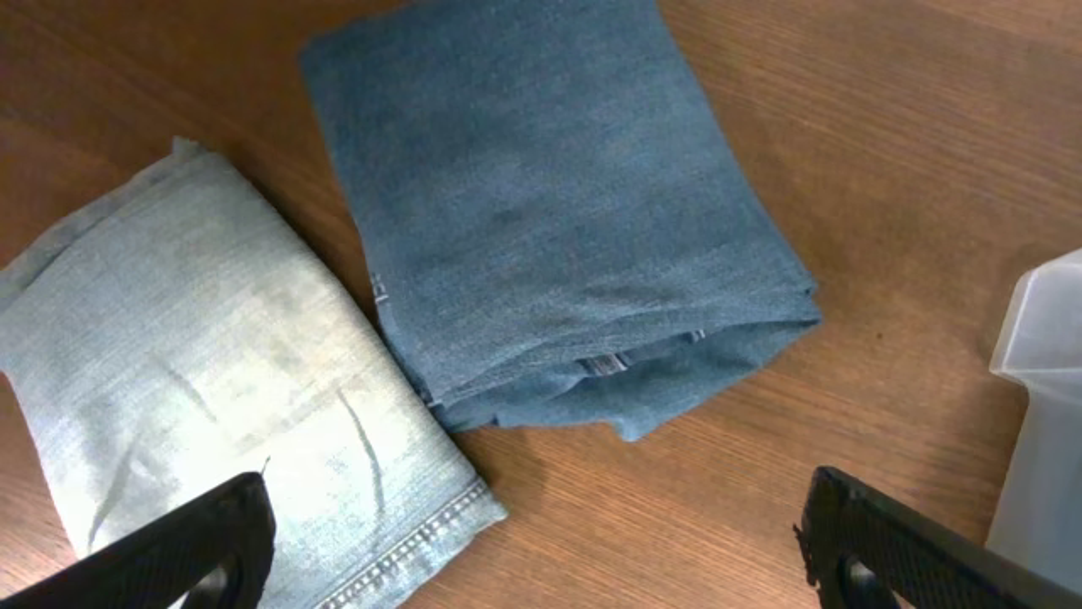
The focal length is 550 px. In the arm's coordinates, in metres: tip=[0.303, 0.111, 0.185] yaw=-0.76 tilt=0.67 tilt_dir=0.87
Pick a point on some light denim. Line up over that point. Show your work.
Light denim: pixel (196, 364)
Going straight down, the gripper lands at: (557, 448)
Error right in the picture ~ -0.170 m
Error up in the picture ~ 0.038 m
Picture right, in the arm's axes = (cos(yaw), sin(yaw)) = (cos(-0.76), sin(-0.76)) = (0.725, -0.689)
Picture up, in the arm's axes = (-sin(yaw), cos(yaw)) = (0.689, 0.725)
Move = error right * picture right + error up * picture up = -0.170 * (0.725, -0.689) + 0.038 * (0.689, 0.725) = (-0.097, 0.145) m
Target = tip + move = (0.303, 0.111) + (-0.097, 0.145) = (0.206, 0.256) m
Distance to move = sqrt((-0.097)**2 + 0.145**2) = 0.174 m
Lined up to begin with (within 0.02 m)? 0.174 >= 0.02, so no
